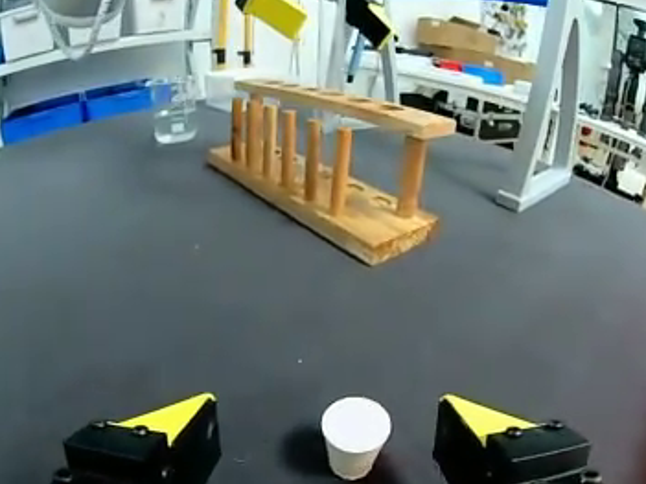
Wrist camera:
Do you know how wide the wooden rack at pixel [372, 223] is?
About 0.095 meters, judging by the image.

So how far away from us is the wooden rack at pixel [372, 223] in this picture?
Somewhere near 0.253 meters.

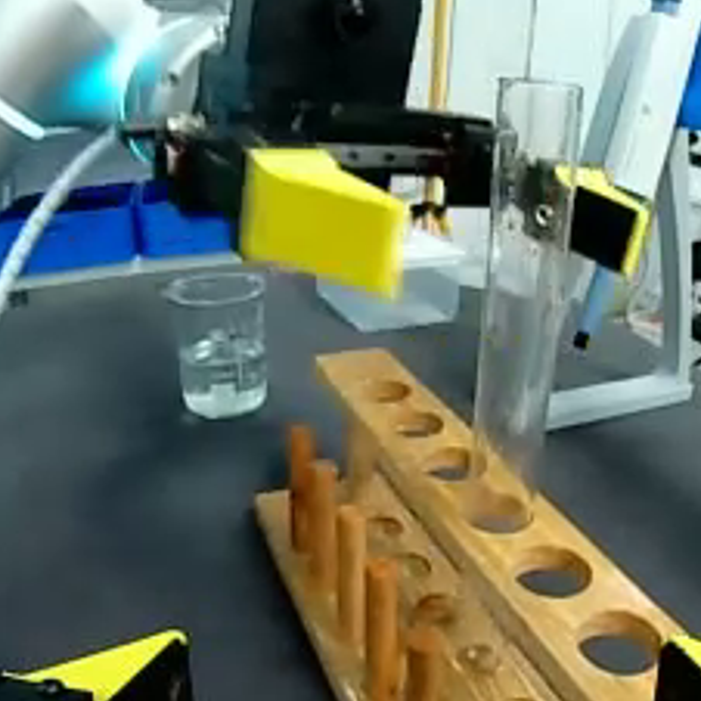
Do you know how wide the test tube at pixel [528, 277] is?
About 0.021 meters, judging by the image.

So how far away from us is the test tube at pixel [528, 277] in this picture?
Somewhere near 0.162 meters.

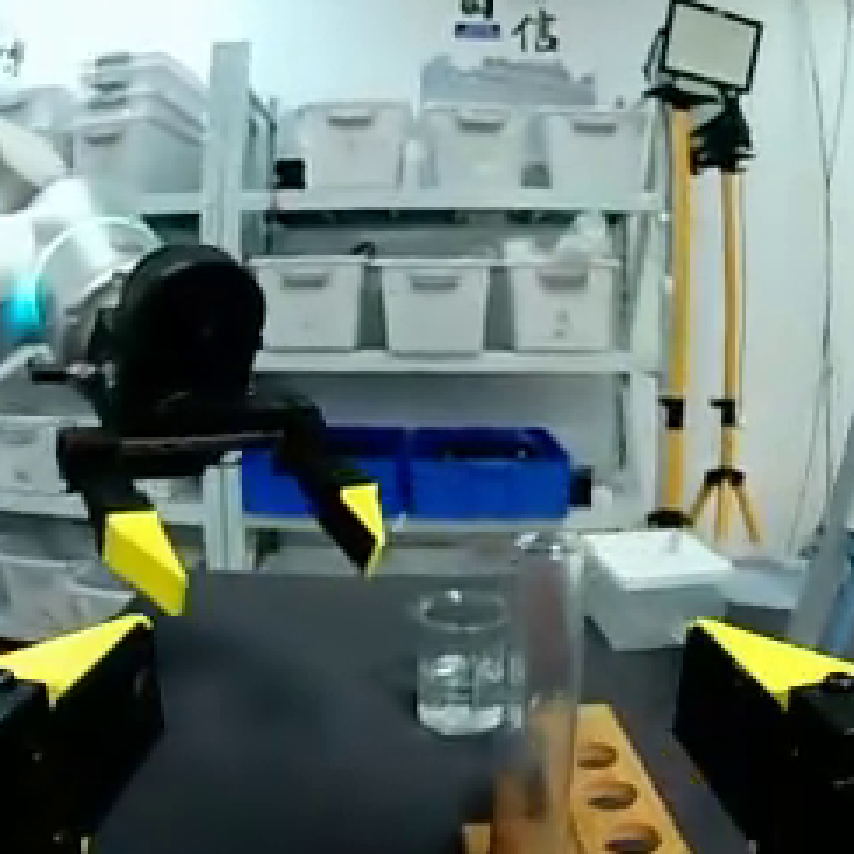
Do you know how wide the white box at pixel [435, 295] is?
About 0.249 meters, judging by the image.

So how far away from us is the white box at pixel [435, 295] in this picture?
Somewhere near 1.800 meters.

